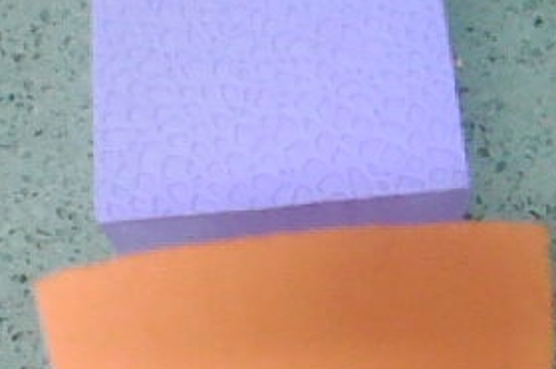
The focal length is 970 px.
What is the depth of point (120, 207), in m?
0.155
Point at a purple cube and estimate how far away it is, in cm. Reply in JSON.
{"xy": [277, 72], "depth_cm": 16.2}
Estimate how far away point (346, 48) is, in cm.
16.2
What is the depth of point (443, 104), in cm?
15.8
